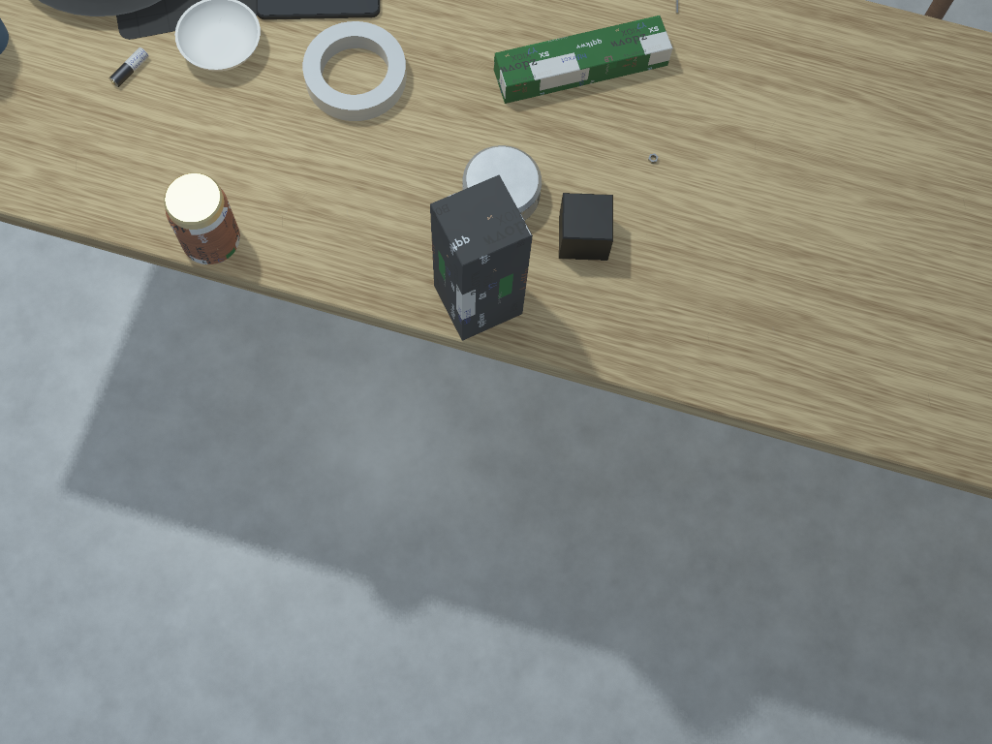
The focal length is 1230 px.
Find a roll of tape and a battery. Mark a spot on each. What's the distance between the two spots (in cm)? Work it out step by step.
Roll of tape: at (355, 40), depth ≈ 138.8 cm
Battery: at (129, 67), depth ≈ 137.2 cm
Difference in the image plane ≈ 25.2 cm
Depth difference = 138.8 − 137.2 = 1.6 cm
Total distance = √(difference in the image plane² + depth difference²) = √(25.2² + 1.6²) = 25.3 cm
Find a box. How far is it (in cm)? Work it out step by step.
Pixel: (582, 59)
Edges: (497, 79), (668, 38)
Span in pixels = √((668 − 497)² + (79 − 38)²) = 176 px
Actual span ≈ 20.0 cm
Distance from the camera = focal length × actual span / span in pixels = 1230 × 20.0 / 176 = 139.8 cm
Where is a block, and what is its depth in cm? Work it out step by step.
Pixel: (585, 226)
Edges: (586, 194), (586, 259)
Span in pixels = 259 − 194 = 65 px
Actual span ≈ 6.9 cm
Distance from the camera = focal length × actual span / span in pixels = 1230 × 6.9 / 65 = 130.6 cm
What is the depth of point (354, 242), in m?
1.324
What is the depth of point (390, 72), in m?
1.366
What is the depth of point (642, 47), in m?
1.371
